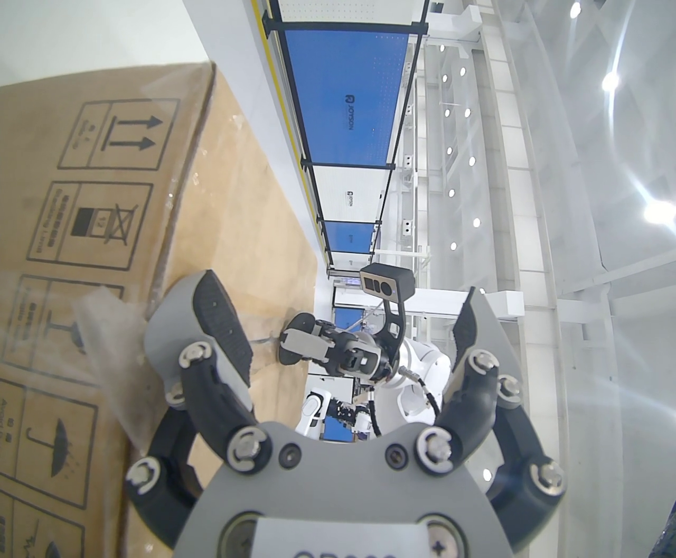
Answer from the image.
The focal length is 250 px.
How far does the camera sit from pixel (415, 22)?
Options: 0.9 m | 1.6 m | 3.0 m | 0.5 m
=> 1.6 m
How far does the camera sit from the blue wall panels located at (349, 106)?
Options: 5.0 m | 0.5 m | 2.3 m | 1.1 m
=> 2.3 m
How far does the camera sit from pixel (420, 96)?
Options: 6.7 m | 3.2 m
=> 6.7 m
How far does the camera sit from pixel (357, 137)?
Options: 2.6 m | 8.0 m | 5.5 m | 3.8 m
=> 2.6 m
How far does the camera sit from pixel (160, 69)?
Options: 0.1 m | 0.2 m
=> 0.1 m
How far does the camera sit from pixel (446, 231)?
Options: 11.5 m | 3.7 m | 6.5 m | 20.3 m
=> 6.5 m
Going by depth from the camera, is the brown cardboard box located at (227, 223) the nearer one relative to pixel (566, 48)?
Options: No | Yes
=> Yes
